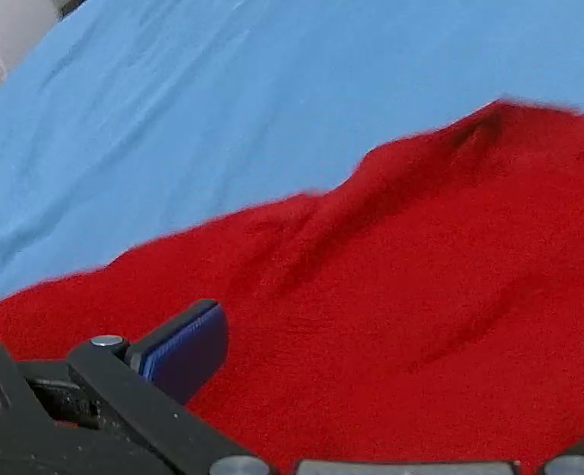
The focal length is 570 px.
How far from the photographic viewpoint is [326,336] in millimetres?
306

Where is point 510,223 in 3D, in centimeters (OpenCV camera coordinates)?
(12.7, -0.7, 32.0)

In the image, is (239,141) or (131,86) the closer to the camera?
(239,141)

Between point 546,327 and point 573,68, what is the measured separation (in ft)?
0.869

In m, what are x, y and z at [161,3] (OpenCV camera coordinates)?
(-0.204, -0.336, 0.789)

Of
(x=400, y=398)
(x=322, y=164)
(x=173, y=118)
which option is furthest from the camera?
(x=173, y=118)

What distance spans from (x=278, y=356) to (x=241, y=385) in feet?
0.084

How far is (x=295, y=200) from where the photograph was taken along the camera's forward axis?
38.8 cm

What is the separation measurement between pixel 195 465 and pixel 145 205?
398mm

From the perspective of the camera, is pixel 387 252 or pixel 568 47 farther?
pixel 568 47

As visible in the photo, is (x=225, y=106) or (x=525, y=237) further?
(x=225, y=106)

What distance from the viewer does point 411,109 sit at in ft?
1.431

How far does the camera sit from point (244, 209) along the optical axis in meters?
0.405

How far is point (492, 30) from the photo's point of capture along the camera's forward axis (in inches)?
19.71

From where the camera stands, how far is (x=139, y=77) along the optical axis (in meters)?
0.626

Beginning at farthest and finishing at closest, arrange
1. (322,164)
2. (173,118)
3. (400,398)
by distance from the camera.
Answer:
1. (173,118)
2. (322,164)
3. (400,398)

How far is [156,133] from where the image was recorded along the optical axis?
0.524 m

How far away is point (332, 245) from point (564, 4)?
1.253ft

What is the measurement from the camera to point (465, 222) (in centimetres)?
33.0

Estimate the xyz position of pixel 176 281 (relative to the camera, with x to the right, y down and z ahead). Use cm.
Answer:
(-7.6, 2.9, 37.1)

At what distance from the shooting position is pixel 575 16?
48.3 cm

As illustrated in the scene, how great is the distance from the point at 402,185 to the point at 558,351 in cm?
14.9

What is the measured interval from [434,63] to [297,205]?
0.671 feet
